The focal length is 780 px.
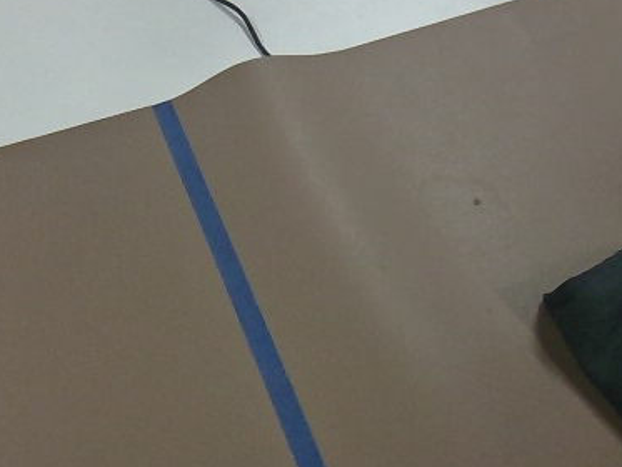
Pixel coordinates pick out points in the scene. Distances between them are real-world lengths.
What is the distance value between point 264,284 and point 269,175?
0.059 metres

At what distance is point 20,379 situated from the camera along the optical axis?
1.023ft

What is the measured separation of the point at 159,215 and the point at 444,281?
133mm

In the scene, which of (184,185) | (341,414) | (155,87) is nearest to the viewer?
(341,414)

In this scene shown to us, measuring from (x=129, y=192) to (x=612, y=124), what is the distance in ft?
0.799

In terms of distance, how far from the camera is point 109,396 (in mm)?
309

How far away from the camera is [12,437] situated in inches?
11.76

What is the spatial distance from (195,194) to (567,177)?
17.9cm

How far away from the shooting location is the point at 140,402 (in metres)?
0.308

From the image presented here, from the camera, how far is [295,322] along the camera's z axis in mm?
329

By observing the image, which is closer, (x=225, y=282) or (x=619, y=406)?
(x=619, y=406)

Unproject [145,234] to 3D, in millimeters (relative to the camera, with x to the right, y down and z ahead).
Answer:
(-75, 0, 351)

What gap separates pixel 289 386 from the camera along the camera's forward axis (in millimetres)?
313

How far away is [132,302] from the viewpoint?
33.2cm

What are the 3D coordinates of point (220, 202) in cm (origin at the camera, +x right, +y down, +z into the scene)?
(-4.2, -1.4, 36.2)

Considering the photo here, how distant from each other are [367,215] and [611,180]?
12.1 cm

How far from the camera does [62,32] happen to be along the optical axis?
0.571 m

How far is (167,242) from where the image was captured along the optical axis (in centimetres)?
34.9

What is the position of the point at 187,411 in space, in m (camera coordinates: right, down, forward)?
(-0.049, 0.070, 0.306)

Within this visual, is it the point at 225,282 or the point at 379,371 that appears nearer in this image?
the point at 379,371

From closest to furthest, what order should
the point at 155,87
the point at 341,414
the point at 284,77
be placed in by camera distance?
the point at 341,414 → the point at 284,77 → the point at 155,87

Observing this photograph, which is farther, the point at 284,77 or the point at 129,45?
the point at 129,45

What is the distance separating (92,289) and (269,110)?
127 mm
